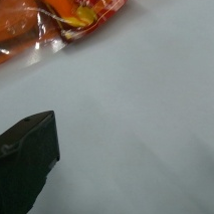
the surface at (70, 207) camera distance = 12.4 centimeters
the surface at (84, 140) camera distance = 13.9 centimeters
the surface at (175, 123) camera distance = 13.4 centimeters
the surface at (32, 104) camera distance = 15.6 centimeters
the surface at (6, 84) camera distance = 16.6 centimeters
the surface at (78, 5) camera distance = 16.8 centimeters
